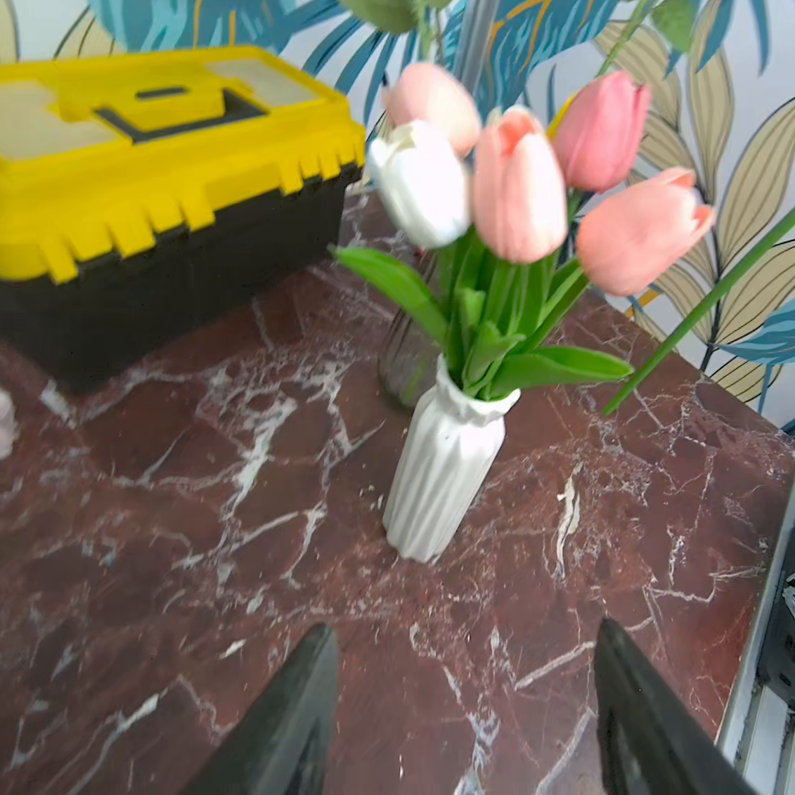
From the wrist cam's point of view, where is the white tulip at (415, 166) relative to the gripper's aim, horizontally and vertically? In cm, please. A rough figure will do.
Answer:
left 2; up 7
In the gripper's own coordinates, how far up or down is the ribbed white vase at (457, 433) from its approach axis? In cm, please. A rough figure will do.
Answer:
down 7
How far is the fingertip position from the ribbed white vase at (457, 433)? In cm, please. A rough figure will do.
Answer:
19
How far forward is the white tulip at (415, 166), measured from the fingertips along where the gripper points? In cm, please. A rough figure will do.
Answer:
11
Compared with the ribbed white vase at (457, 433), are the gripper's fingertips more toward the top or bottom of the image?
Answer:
bottom
